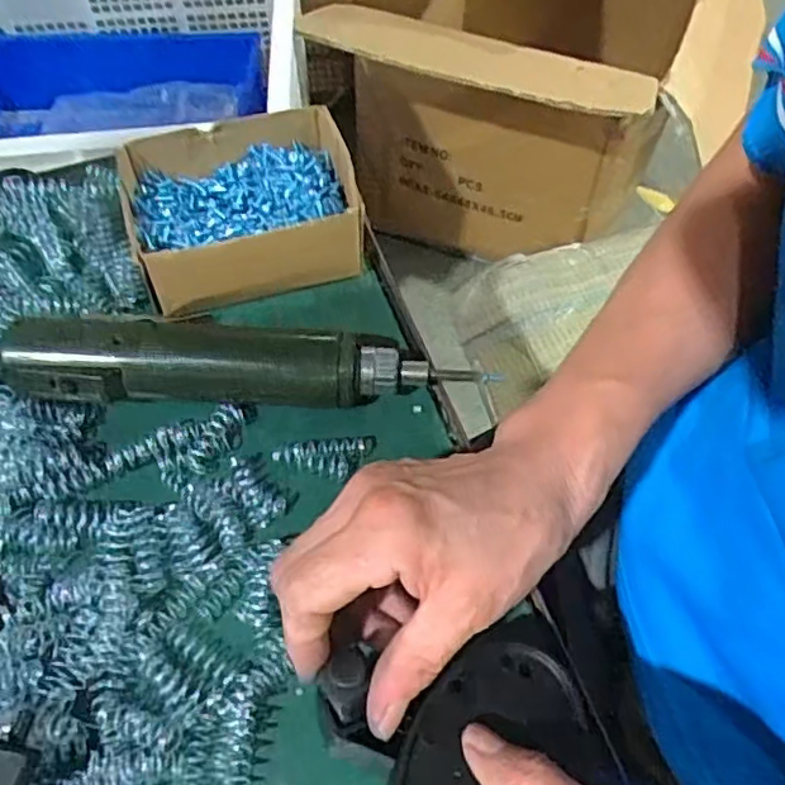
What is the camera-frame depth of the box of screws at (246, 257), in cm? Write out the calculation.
Edges: (126, 232), (357, 182)
Actual span across the view ~ 13.9 cm
Apparent span = sqrt((357 - 126)**2 + (232 - 182)**2) = 236 px
Focal length ~ 720 px
Distance from the camera = focal length * actual span / apparent span = 720 * 13.9 / 236 = 42.4 cm
